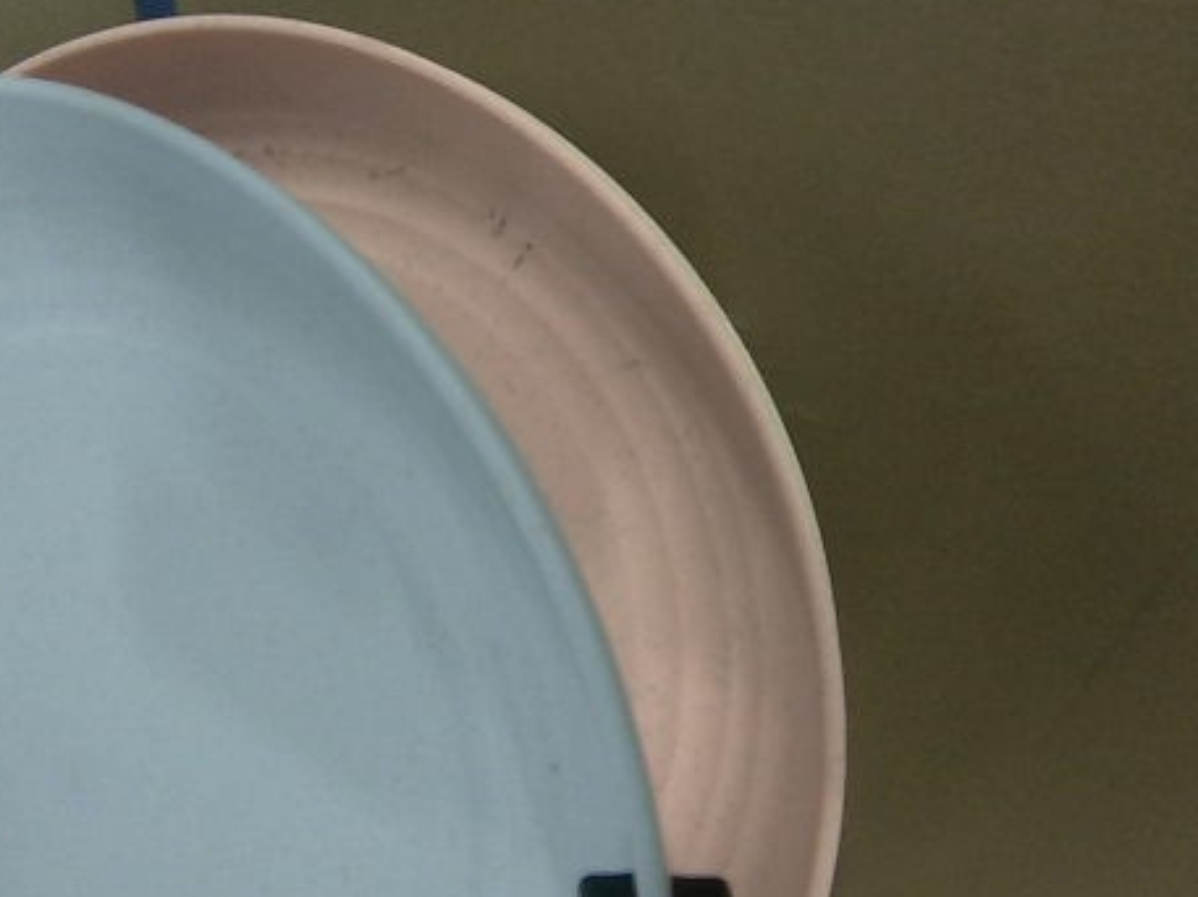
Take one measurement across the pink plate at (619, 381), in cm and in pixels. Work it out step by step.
True size ≈ 15.5 cm
Edge pixels: (227, 16), (843, 765)
Size in pixels = √((843 - 227)² + (765 - 16)²) = 970 px
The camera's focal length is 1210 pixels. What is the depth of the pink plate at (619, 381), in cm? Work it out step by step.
Depth = focal length × true size / size in pixels = 1210 × 15.5 / 970 = 19.3 cm
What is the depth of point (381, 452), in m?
0.178
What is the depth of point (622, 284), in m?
0.198
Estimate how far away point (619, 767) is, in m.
0.155
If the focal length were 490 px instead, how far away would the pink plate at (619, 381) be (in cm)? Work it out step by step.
Depth = focal length × true size / size in pixels = 490 × 15.5 / 970 = 7.8 cm
